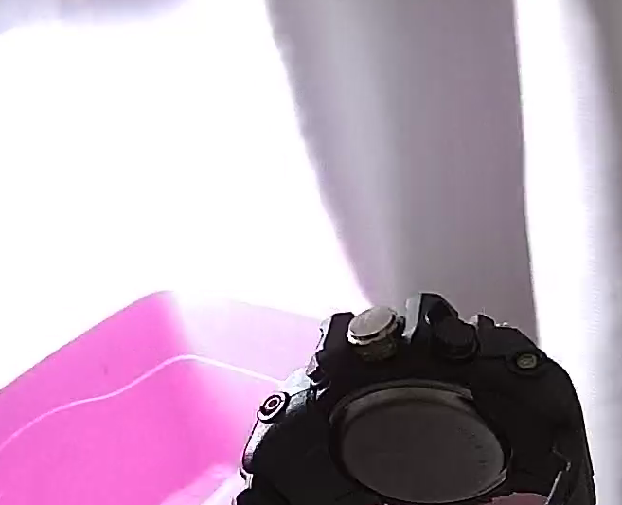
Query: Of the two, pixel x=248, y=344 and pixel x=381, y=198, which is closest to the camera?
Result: pixel x=381, y=198
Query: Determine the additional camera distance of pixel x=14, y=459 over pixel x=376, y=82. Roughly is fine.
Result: approximately 6 cm
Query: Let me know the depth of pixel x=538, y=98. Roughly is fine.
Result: approximately 22 cm
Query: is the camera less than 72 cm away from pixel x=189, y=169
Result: yep
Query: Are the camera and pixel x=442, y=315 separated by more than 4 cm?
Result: yep
